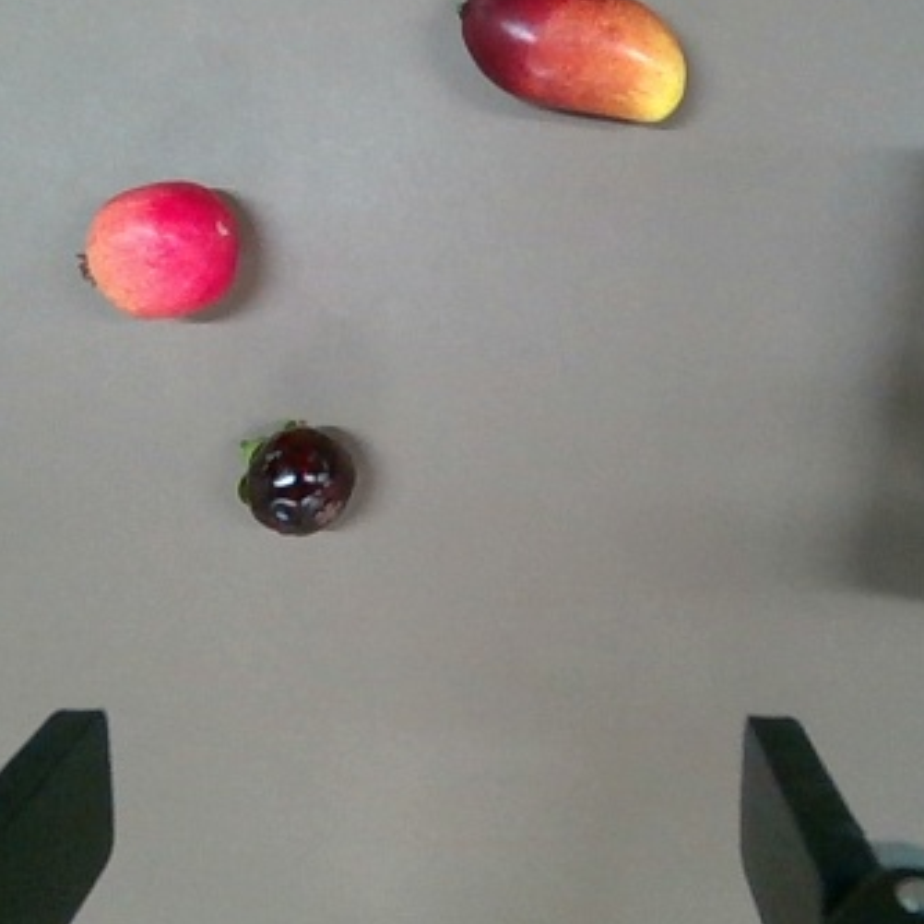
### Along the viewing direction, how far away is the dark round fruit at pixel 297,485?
I'd say 58.1cm.

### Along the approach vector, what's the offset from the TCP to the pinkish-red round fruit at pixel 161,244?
Around 39.9cm to go.

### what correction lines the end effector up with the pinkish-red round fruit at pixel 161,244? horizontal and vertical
Adjust 16.2cm to the left and 9.0cm up.

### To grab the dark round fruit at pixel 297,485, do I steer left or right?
Confirmed: left.

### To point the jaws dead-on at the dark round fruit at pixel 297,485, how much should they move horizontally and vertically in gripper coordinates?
It's 9.6cm to the left and 3.9cm down.

